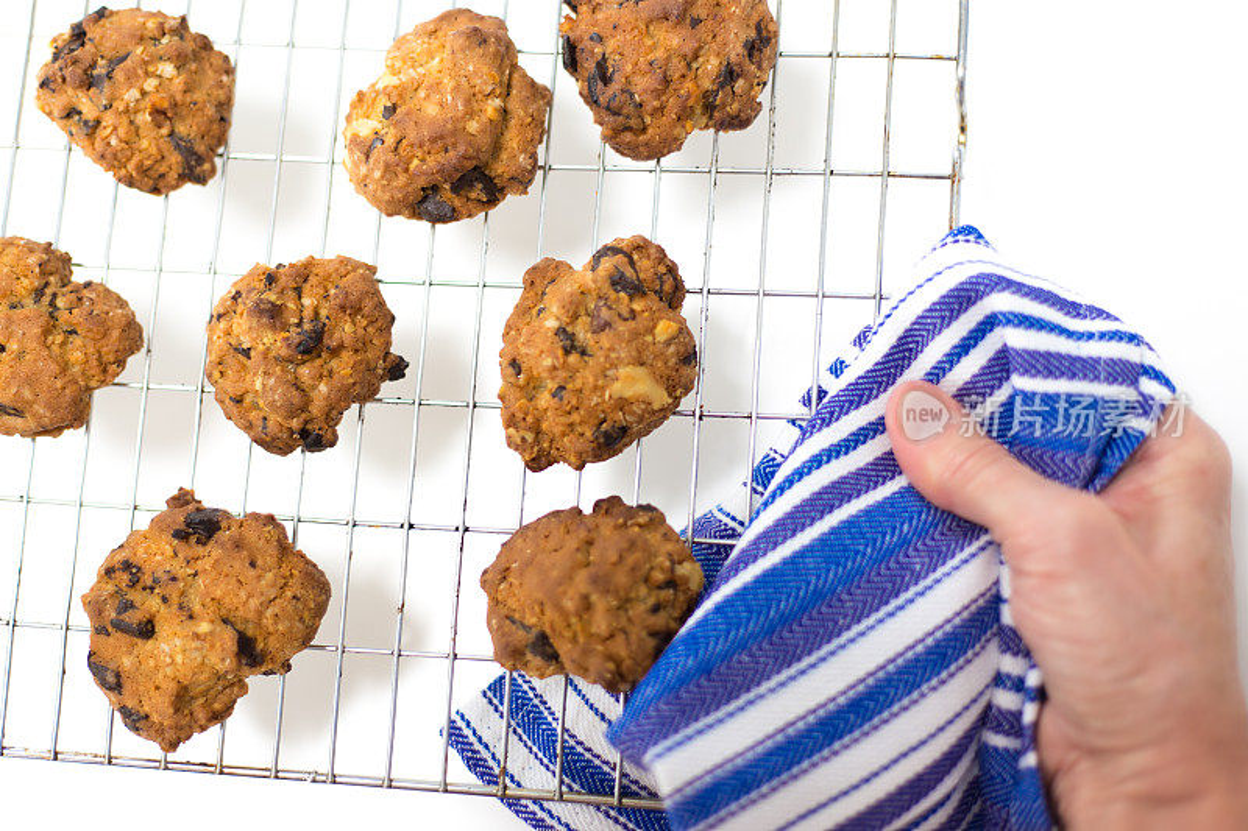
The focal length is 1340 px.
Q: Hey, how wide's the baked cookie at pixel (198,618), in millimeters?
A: 73 millimeters
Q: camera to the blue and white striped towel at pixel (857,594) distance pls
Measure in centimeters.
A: 37.8 centimeters
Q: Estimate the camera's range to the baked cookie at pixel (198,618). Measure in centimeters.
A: 39.8 centimeters
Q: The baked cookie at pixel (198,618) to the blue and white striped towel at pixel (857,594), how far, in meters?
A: 0.193 meters
